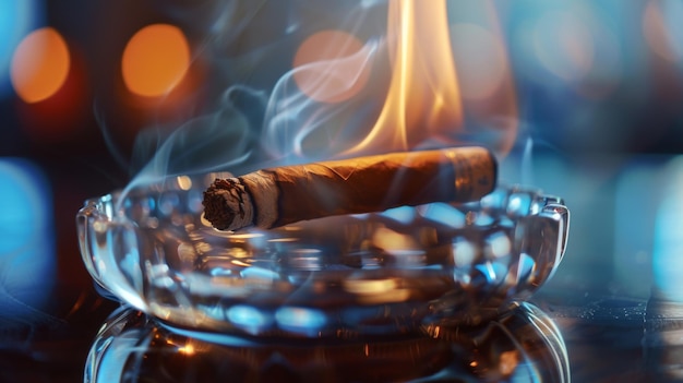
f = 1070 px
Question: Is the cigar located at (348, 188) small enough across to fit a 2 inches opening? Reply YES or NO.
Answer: YES

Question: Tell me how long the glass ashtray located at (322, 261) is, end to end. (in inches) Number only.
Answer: 5.1

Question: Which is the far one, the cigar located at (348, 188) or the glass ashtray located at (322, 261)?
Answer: cigar

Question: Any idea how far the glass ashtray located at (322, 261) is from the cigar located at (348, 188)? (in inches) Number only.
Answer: 2.5

